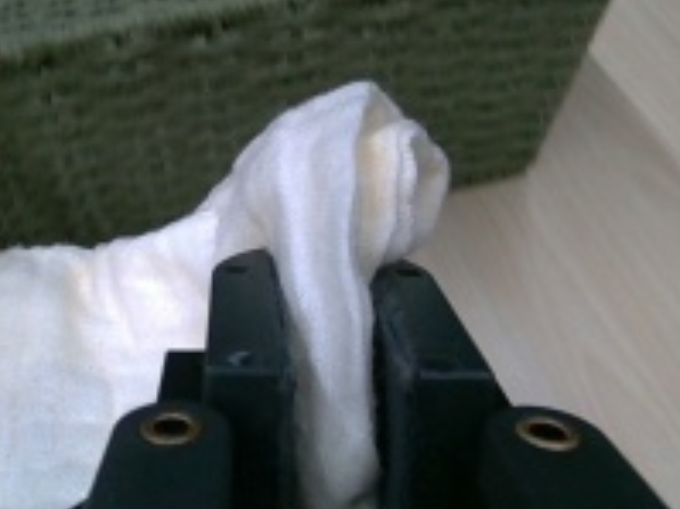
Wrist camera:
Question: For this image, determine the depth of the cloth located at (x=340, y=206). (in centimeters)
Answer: 8.7 centimeters, roughly.

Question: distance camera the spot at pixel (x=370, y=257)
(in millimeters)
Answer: It's about 91 millimeters away.

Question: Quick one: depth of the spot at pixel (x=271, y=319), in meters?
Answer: Close to 0.079 meters.

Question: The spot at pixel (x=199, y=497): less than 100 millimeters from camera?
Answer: Yes

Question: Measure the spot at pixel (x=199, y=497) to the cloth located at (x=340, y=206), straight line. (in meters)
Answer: It's about 0.040 meters.

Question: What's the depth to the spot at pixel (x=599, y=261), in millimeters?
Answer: I'd say 314 millimeters.

